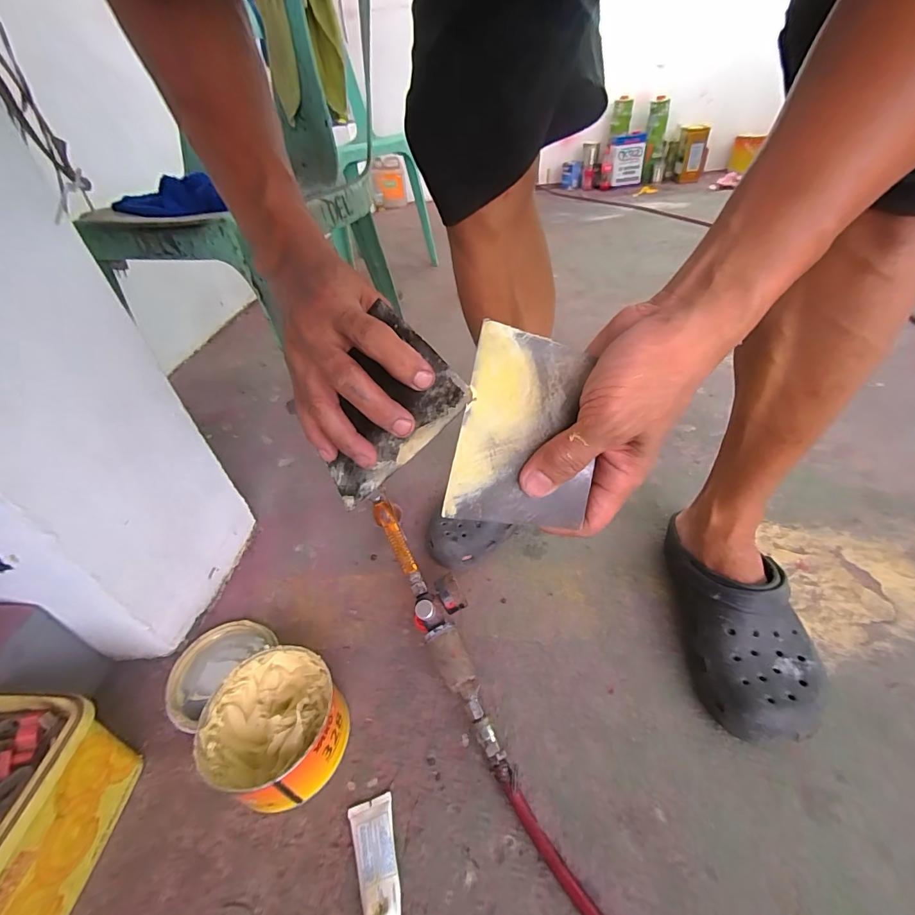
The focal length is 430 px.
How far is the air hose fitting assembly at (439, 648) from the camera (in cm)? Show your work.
Edge pixels: (396, 507), (502, 779)
True span ~ 31.9 cm
Span in the image = sqrt((502 - 396)**2 + (779 - 507)**2) = 292 px
Depth = focal length * true span / span in the image = 430 * 31.9 / 292 = 47.0 cm
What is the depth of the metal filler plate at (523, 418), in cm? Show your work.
Edge pixels: (551, 339), (510, 525)
True span ~ 11.7 cm
Span in the image = sqrt((551 - 510)**2 + (525 - 339)**2) = 190 px
Depth = focal length * true span / span in the image = 430 * 11.7 / 190 = 26.5 cm
